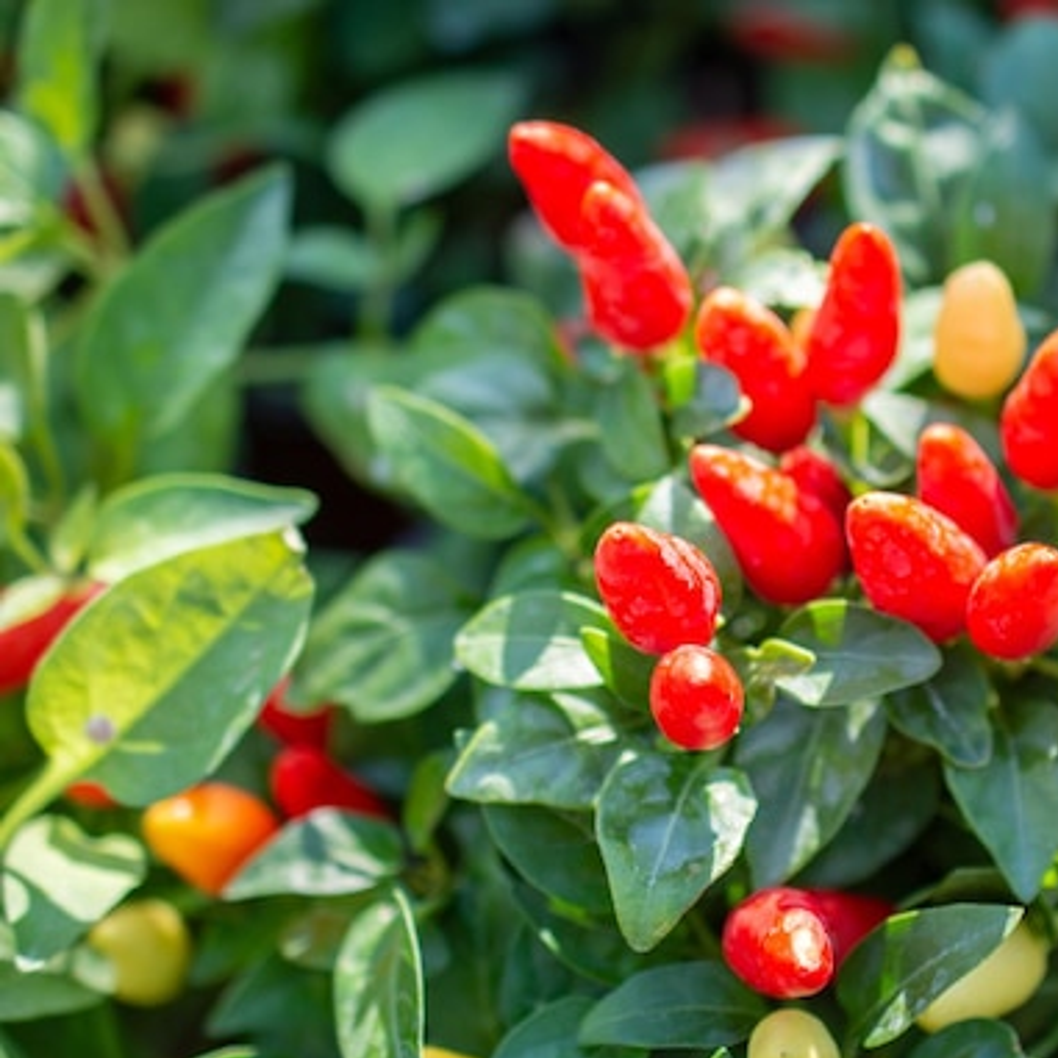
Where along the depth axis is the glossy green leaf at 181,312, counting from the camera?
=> 48.6 centimetres.
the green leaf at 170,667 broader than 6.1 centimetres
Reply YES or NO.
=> NO.
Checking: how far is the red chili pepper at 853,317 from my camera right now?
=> 41.5 centimetres.
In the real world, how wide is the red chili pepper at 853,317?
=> 1.2 centimetres.
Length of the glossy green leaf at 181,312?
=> 5.2 centimetres.
